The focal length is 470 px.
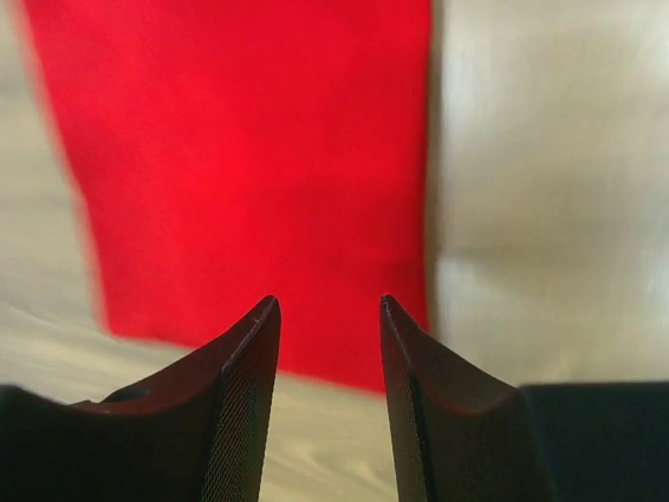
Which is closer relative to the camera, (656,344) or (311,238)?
(656,344)

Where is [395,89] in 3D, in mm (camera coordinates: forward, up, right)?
(163, 57, 22)

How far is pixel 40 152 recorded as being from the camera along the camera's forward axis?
26.4cm

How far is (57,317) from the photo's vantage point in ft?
1.016

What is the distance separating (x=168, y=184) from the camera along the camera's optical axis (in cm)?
22.6

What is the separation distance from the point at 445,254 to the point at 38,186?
9.48 inches

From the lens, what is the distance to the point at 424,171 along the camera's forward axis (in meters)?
0.169

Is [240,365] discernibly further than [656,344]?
No

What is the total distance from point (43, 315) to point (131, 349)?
3.29 inches

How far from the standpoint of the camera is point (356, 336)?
205 mm

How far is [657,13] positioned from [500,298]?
100 mm

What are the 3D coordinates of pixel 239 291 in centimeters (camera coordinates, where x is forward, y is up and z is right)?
(22.8, -1.9, -4.6)

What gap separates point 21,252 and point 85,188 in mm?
92

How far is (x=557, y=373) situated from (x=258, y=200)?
5.50 inches

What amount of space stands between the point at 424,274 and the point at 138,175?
0.490ft

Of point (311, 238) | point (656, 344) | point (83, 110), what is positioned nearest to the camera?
point (656, 344)

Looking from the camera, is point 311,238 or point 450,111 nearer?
point 450,111

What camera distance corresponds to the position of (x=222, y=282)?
231mm

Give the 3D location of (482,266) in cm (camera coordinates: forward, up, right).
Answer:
(17.0, -0.6, 5.5)

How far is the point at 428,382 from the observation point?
8.0cm

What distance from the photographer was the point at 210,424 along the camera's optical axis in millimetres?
77

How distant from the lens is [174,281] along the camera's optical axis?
0.246m

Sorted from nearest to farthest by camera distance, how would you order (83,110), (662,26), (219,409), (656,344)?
(219,409) < (662,26) < (656,344) < (83,110)
